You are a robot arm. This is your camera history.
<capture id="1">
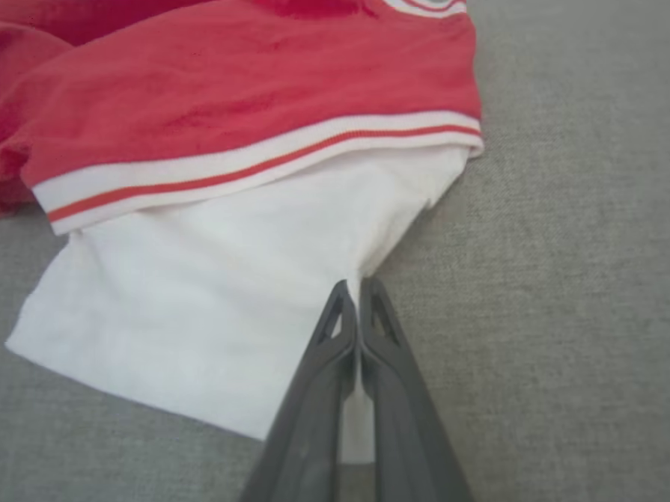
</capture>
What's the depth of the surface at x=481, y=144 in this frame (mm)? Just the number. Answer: 132
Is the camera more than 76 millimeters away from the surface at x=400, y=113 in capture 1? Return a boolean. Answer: True
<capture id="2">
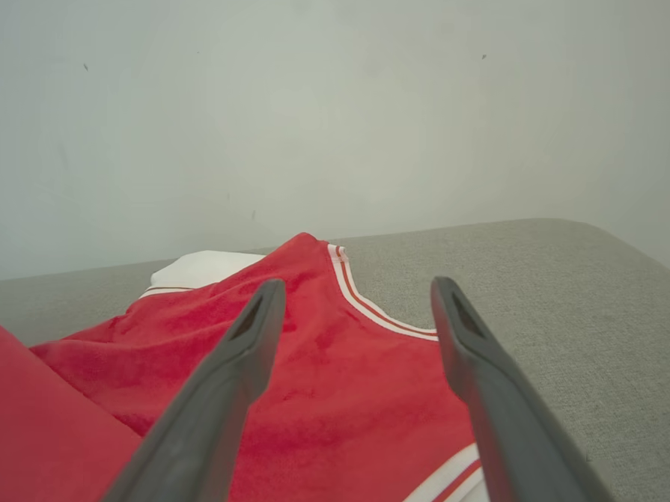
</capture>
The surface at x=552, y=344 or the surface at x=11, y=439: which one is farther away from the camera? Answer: surface at x=552, y=344
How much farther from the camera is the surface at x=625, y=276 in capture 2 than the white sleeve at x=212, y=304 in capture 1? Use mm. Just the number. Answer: 196
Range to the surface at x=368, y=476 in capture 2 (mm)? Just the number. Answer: 172
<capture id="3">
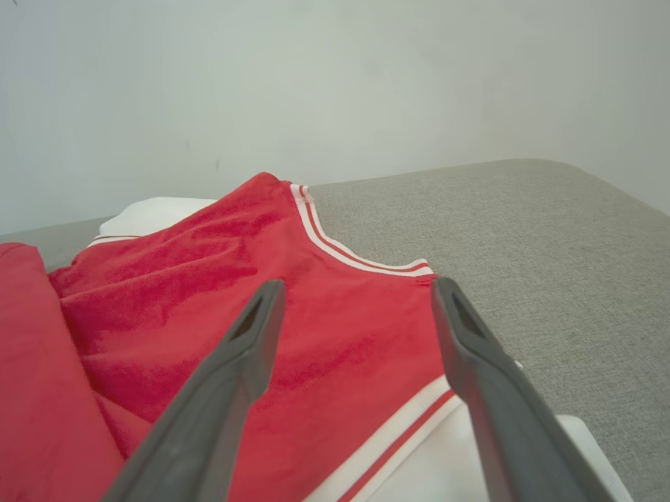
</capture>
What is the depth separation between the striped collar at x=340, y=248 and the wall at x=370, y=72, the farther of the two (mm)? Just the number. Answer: 264
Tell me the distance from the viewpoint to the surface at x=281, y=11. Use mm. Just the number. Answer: 516
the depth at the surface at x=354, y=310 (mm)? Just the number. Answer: 221
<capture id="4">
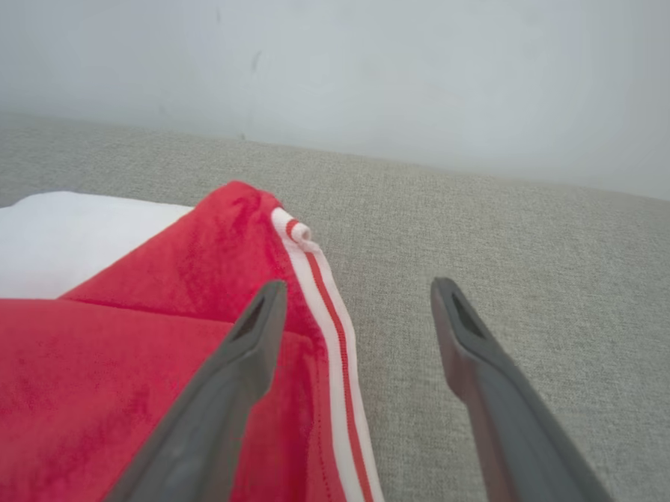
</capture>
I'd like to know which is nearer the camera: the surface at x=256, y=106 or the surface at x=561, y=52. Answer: surface at x=561, y=52
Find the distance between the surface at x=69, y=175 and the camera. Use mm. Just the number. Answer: 271
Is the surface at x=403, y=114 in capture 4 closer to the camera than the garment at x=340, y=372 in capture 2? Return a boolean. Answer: False
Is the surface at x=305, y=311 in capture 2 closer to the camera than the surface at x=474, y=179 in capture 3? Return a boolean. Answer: True
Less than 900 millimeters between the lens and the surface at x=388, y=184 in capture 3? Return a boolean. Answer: True
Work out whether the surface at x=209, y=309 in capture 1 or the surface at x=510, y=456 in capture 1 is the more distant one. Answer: surface at x=209, y=309 in capture 1
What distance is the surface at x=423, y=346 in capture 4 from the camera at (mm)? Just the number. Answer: 172
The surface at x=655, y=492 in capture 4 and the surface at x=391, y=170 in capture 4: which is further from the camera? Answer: surface at x=391, y=170 in capture 4
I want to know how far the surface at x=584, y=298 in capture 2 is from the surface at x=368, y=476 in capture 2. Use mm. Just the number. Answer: 235
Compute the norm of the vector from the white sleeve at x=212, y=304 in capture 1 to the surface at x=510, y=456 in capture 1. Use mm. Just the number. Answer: 92
